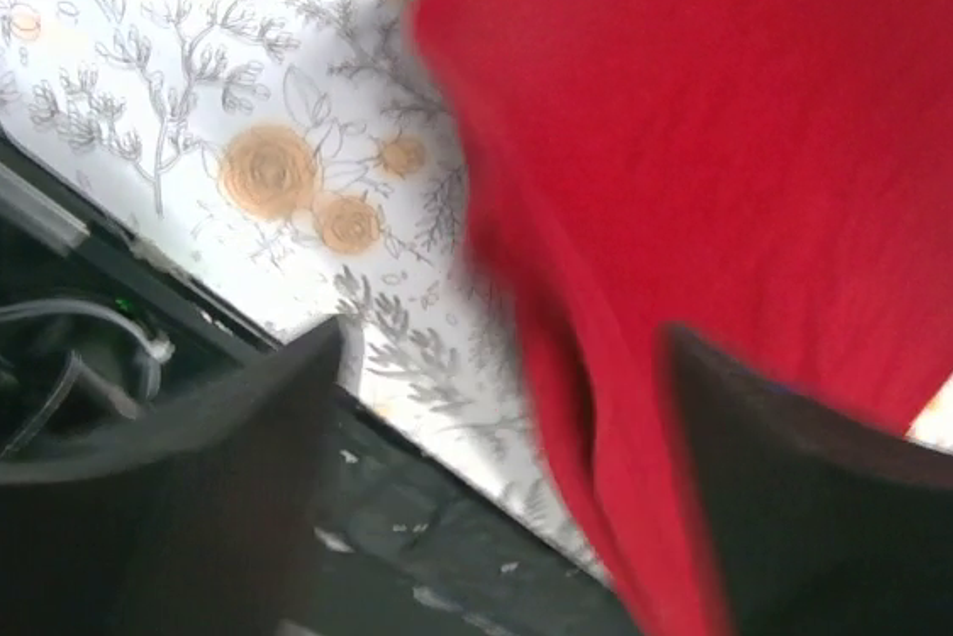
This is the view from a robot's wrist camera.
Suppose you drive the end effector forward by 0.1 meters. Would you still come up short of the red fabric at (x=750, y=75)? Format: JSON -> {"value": true}
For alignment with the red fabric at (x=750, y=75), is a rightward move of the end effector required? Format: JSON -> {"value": true}
